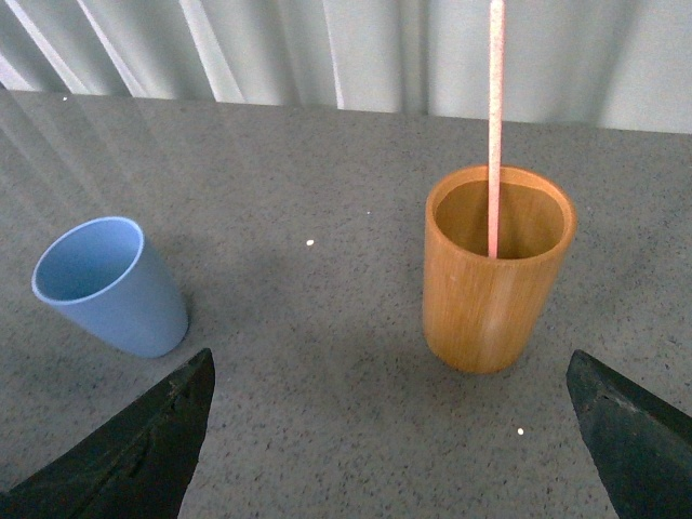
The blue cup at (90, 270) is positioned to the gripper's left.
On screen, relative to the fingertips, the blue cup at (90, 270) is higher.
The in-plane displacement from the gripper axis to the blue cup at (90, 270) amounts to 21 cm left and 10 cm down.
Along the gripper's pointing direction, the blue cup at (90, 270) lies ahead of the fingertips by 21 cm.
